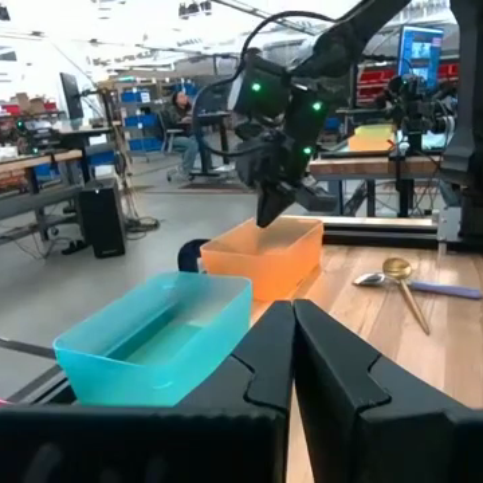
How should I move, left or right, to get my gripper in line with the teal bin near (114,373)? Left.
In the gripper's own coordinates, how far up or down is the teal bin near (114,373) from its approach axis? Down: 0.164 m.
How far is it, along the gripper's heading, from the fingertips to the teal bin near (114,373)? About 0.200 m.
